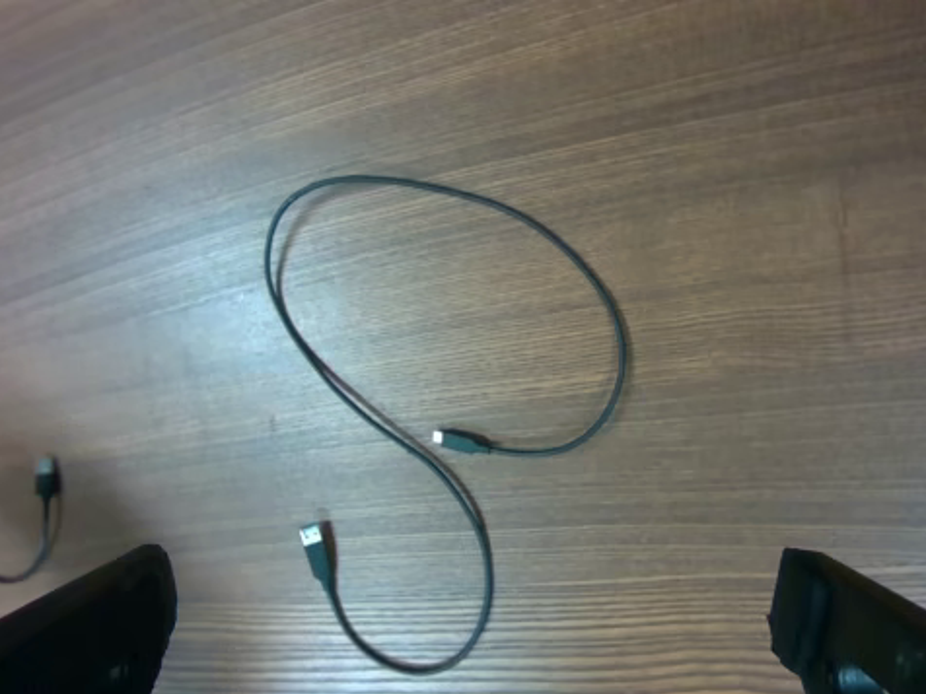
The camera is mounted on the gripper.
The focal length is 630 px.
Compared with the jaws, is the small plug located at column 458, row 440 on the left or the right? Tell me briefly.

Going by the photo, left.

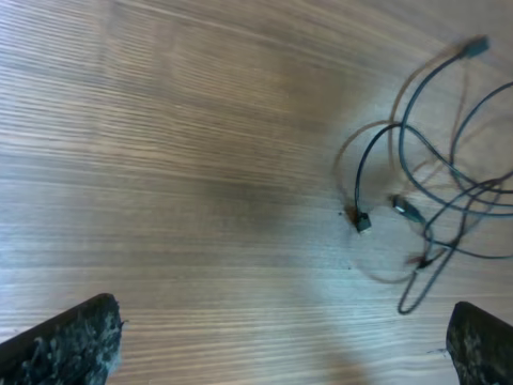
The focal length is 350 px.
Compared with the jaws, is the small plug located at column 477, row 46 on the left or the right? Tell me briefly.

Going by the photo, right.

